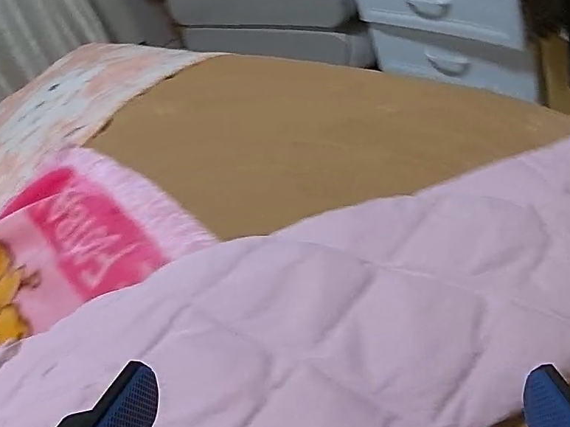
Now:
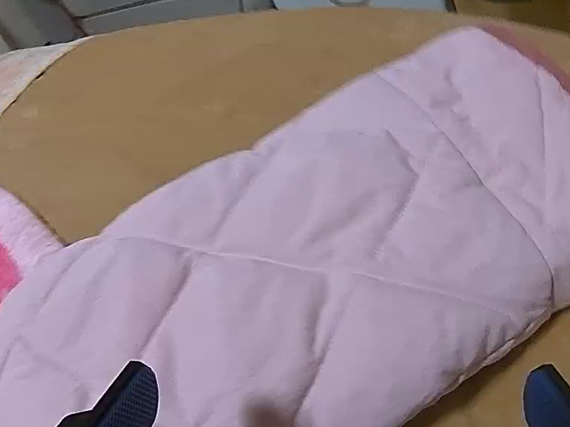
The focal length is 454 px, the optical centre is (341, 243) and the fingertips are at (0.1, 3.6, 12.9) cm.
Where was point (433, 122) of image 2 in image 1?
[562, 204]
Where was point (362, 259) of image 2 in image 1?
[512, 289]
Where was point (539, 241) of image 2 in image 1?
out of view
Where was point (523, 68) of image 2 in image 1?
out of view
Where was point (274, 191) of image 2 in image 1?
[445, 232]
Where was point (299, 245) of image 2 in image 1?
[466, 273]
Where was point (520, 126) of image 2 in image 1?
out of view
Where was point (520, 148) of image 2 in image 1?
out of view
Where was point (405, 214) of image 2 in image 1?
[543, 264]
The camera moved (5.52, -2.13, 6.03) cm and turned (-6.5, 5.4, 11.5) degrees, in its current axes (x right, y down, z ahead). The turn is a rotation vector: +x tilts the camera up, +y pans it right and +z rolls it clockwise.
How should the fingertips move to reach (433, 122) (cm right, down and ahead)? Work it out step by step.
Same point in image 1: (562, 204)
Lens distortion: too large to triangulate
Estimated depth: about 17.7 cm
Right of the camera: about 3.7 cm
Down from the camera: about -4.9 cm
From the fingertips = (right, down, depth) - fingertips = (3.7, -4.9, 17.7) - (0.1, 3.6, 12.9) = (3.6, -8.5, 4.8) cm
Would closing now pinch that exact spot? no
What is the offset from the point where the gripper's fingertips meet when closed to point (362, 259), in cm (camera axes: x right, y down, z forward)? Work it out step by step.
Same point in image 1: (512, 289)
Lens distortion: too large to triangulate
Estimated depth: about 15.0 cm
Right of the camera = (x - centre x) * depth / focal length = (362 - 341) * 15.0 / 454 = 0.7 cm
Down from the camera = (y - centre y) * depth / focal length = (259 - 243) * 15.0 / 454 = 0.5 cm
From the fingertips = (right, down, depth) - fingertips = (0.7, 0.5, 15.0) - (0.1, 3.6, 12.9) = (0.6, -3.1, 2.1) cm
Would closing now pinch that exact spot? no
